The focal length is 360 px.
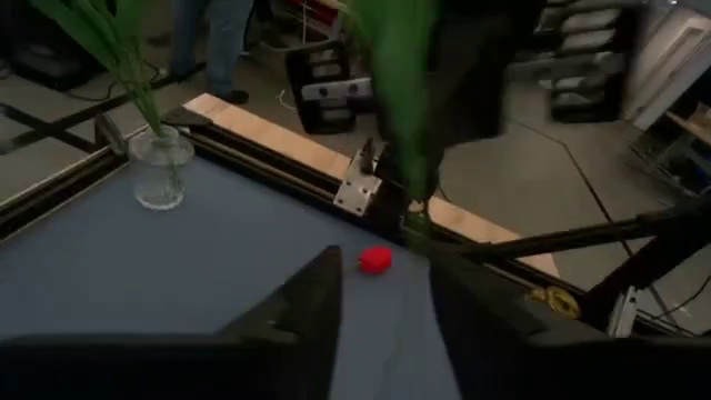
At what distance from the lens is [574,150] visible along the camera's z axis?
4.355 m

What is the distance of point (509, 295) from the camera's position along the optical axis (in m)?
0.073

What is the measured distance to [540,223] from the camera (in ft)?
8.635

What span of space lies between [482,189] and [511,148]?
3.888 ft

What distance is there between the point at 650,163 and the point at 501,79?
5.903 metres

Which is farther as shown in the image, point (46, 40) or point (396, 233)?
point (46, 40)

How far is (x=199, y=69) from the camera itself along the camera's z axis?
2500mm

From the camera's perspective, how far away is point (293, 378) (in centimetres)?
5.6

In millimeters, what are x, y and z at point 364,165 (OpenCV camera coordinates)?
(13, -70, 660)

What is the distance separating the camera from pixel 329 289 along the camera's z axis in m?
0.080

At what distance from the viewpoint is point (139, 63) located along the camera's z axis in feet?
1.112

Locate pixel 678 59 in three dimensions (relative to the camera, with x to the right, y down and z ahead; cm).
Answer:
(410.3, -184.1, 456.3)

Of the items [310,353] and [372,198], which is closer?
[310,353]

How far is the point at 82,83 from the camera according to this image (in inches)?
76.97

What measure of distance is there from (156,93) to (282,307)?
2.470 m

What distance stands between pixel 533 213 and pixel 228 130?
8.594 feet

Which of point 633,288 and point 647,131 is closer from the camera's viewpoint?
point 633,288
